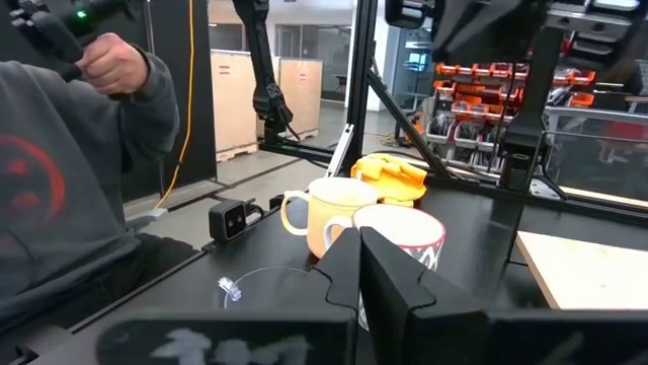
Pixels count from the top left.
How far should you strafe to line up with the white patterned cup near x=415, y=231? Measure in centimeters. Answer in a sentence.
The arm's lateral step to align the jaws with the white patterned cup near x=415, y=231 is 6.7cm to the right.
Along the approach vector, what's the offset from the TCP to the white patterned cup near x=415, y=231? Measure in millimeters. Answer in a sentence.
The axial distance from the jaws to the white patterned cup near x=415, y=231 is 157mm.
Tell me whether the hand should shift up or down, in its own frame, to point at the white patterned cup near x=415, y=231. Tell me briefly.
It's down in the gripper's frame.
